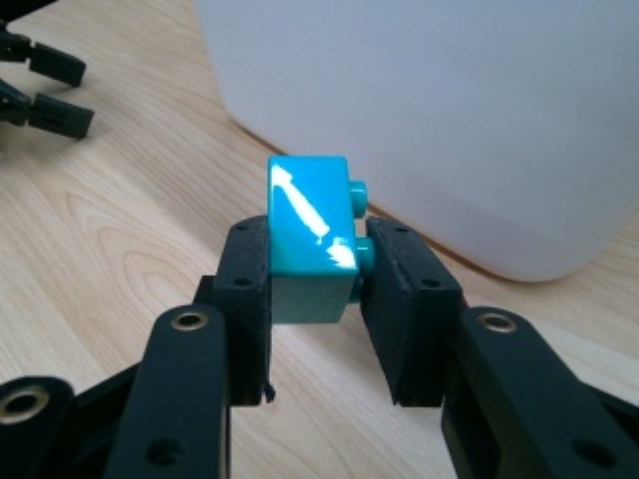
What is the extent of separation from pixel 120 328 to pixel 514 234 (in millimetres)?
188

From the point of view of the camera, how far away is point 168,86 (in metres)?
0.349

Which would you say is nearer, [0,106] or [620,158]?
[620,158]

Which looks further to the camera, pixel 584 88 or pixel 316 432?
pixel 316 432

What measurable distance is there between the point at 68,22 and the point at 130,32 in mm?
90

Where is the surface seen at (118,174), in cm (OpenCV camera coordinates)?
(-13.7, -4.4, 28.5)

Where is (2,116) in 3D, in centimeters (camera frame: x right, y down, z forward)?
(-20.2, -7.8, 25.8)

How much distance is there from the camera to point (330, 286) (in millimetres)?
99

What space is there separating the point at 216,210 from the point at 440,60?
15.5 cm

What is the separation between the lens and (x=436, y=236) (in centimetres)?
21.8

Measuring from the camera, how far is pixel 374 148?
0.675 feet

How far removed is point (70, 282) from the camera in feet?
0.758

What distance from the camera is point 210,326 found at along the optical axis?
6.9 cm

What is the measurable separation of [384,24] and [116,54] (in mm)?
331

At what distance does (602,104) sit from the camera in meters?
0.130

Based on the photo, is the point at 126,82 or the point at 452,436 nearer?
the point at 452,436

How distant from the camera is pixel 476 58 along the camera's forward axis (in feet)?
0.464

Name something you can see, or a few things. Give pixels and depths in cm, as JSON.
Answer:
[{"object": "teal block", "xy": [312, 240], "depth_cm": 9.9}]
